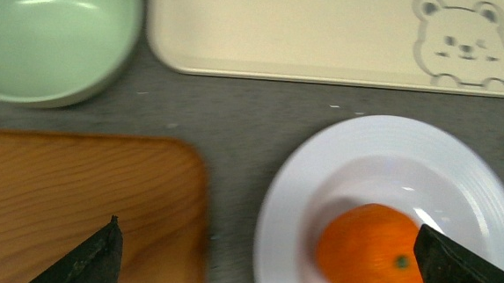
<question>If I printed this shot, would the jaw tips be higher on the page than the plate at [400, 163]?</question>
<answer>No.</answer>
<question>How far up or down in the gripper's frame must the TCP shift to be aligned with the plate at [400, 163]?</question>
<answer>Down by 0.067 meters.</answer>
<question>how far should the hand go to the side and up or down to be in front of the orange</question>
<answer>Right by 0.071 meters, then down by 0.084 meters.</answer>
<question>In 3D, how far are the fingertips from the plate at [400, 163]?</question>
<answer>Roughly 0.220 meters.</answer>
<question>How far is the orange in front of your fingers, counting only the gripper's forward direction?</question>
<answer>Roughly 0.080 meters.</answer>
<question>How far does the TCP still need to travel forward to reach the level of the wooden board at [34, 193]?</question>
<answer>Roughly 0.124 meters.</answer>
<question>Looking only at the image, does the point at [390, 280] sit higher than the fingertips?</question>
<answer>No.</answer>
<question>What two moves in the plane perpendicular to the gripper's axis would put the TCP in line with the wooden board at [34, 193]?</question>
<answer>Left by 0.148 meters, then down by 0.068 meters.</answer>
